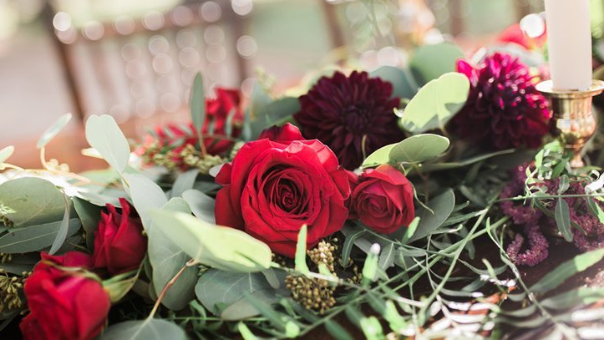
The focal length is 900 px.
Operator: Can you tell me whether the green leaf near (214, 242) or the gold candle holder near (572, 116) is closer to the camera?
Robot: The green leaf
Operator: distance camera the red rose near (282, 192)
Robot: 21.8 in
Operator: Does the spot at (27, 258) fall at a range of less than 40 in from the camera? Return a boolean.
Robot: True
